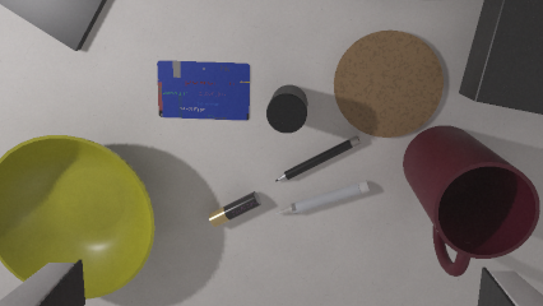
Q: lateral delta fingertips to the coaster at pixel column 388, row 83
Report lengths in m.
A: 0.091 metres right.
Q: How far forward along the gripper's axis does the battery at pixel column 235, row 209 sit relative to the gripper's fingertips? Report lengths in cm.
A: Roughly 26.7 centimetres.
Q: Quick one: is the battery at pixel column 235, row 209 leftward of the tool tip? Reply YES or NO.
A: YES.
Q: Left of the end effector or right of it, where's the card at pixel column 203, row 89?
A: Left.
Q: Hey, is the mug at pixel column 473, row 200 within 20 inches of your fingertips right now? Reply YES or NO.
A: YES.
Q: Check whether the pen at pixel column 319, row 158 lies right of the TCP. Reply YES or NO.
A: YES.
